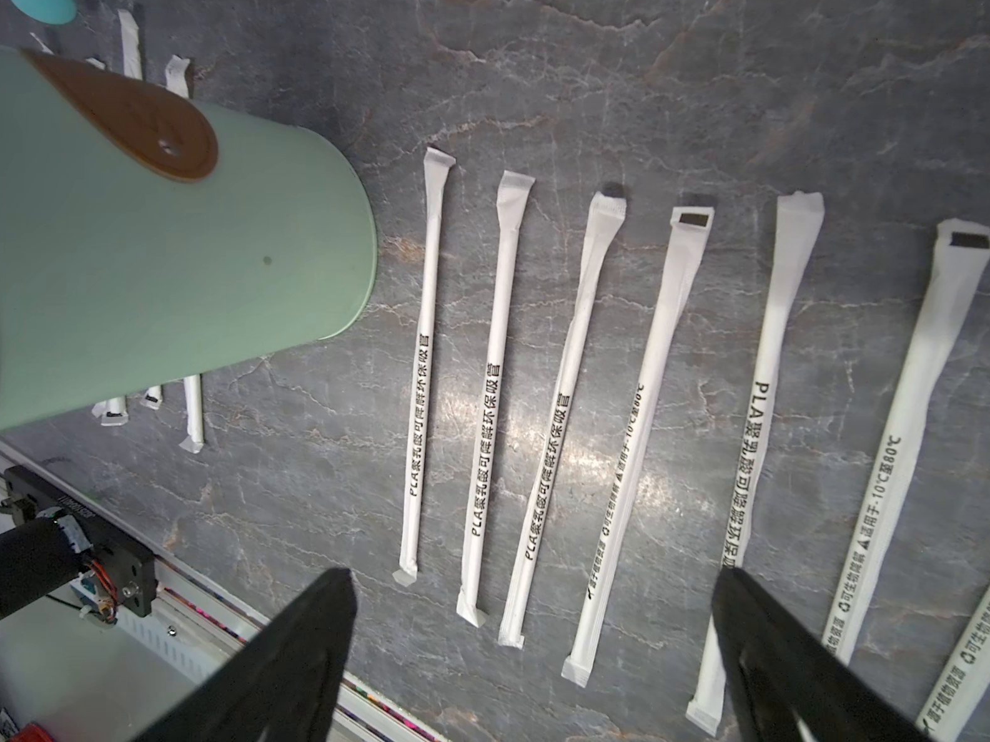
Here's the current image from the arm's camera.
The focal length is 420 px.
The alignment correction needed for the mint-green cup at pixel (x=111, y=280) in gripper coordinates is 0.119 metres left and 0.053 metres up.
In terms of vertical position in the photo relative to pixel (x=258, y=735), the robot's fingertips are further up.
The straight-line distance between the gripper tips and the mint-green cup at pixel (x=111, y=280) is 0.140 metres.
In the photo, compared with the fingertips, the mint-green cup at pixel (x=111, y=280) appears higher.
